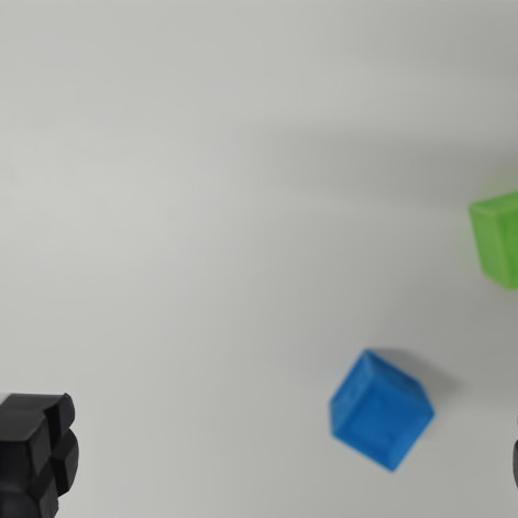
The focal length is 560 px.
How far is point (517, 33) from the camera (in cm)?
39.2
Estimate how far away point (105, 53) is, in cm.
39.4
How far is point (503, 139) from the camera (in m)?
0.41
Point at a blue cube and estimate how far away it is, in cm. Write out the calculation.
Position in the image: (381, 407)
Opposite edges: (341, 385), (418, 436)
Size in pixels = √((418 - 341)² + (436 - 385)²) = 92 px
Real size ≈ 6.8 cm
Distance from the camera = focal length × real size / size in pixels = 560 × 6.8 / 92 = 41.4 cm
